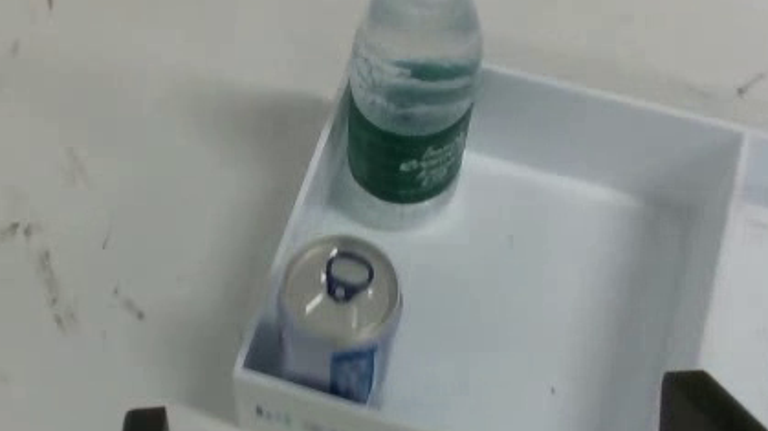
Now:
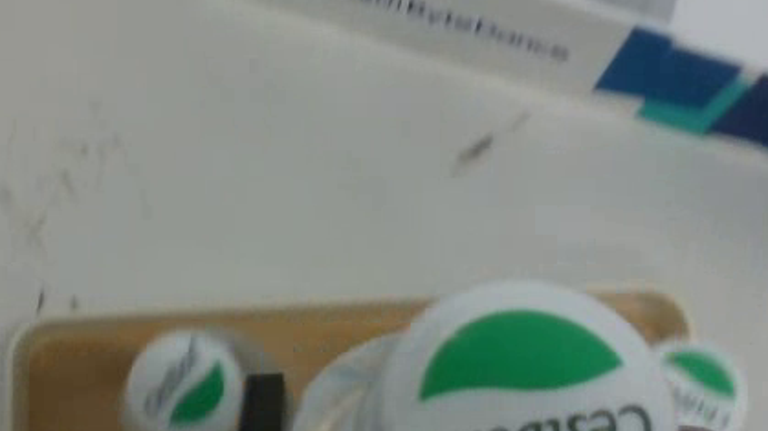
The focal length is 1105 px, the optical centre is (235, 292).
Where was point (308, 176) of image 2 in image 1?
out of view
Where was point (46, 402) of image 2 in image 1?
out of view
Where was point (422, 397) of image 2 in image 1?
out of view
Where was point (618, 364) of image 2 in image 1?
out of view
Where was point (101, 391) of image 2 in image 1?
out of view
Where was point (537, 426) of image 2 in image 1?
out of view
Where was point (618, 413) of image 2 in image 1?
out of view
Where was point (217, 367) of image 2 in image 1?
out of view
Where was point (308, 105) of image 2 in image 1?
out of view
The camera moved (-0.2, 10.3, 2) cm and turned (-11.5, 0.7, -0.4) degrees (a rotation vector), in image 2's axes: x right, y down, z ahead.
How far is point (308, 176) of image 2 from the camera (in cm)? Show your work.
In image 1: out of view, so can't triangulate
Estimated depth ≈ 52.4 cm
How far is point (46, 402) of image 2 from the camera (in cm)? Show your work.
In image 1: out of view, so can't triangulate
Estimated depth ≈ 49.7 cm
